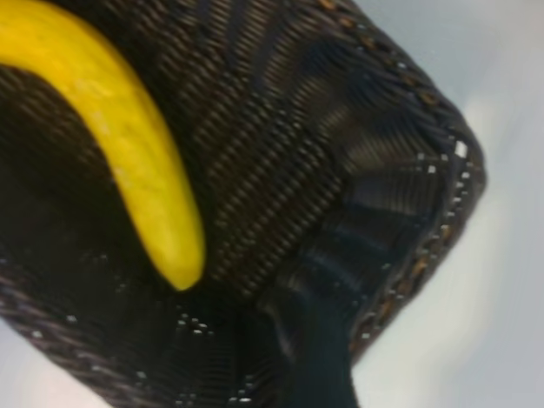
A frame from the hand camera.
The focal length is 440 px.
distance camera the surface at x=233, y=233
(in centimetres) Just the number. 29.8
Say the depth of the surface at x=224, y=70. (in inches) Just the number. 11.4
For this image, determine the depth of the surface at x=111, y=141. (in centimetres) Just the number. 24.8
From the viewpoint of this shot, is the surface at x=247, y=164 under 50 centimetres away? Yes
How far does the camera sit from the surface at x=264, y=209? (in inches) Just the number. 11.7
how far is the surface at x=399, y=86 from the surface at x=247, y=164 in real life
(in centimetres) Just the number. 11.6
